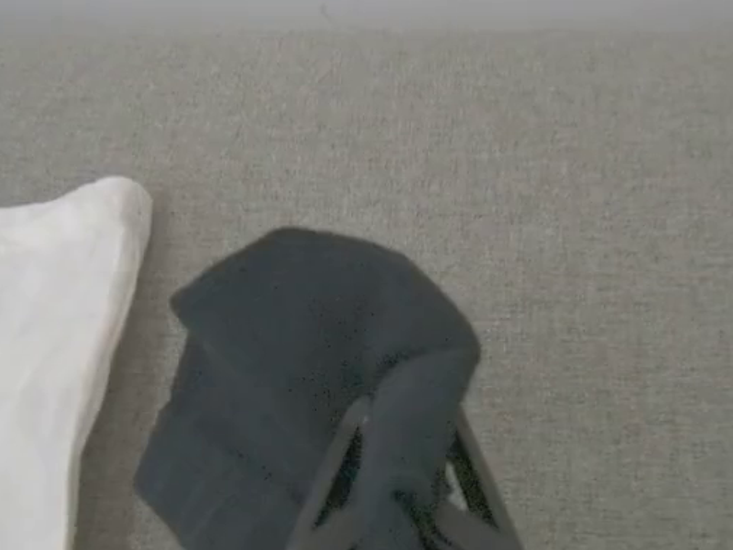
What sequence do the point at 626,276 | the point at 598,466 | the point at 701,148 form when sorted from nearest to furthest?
the point at 598,466
the point at 626,276
the point at 701,148

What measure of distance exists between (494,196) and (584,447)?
87 mm

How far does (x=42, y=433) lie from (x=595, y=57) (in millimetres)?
226

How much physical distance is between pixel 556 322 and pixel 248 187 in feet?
0.360

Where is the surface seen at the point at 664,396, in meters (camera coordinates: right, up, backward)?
(0.082, -0.034, -0.192)

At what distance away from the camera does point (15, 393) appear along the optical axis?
0.204 meters

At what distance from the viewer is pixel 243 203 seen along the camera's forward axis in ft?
0.784

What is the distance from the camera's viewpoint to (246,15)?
44.0cm

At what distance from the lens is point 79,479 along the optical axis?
0.608 feet

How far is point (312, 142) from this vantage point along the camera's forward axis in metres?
0.254

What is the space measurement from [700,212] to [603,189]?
1.23 inches

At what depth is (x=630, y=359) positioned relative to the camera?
0.199m

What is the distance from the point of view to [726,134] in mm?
243

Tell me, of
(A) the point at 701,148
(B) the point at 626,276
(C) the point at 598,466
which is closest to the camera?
(C) the point at 598,466

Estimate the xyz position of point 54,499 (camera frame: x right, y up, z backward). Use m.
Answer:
(-0.079, -0.057, -0.182)

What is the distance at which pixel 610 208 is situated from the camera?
0.748 feet

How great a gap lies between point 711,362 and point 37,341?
0.194 m

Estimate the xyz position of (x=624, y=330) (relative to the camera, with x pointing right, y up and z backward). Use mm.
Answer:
(75, -16, -204)

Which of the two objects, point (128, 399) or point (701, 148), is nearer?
point (128, 399)

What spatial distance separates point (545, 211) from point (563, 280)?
2.7 cm

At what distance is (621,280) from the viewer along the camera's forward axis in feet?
0.698

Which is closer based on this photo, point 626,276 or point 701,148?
point 626,276
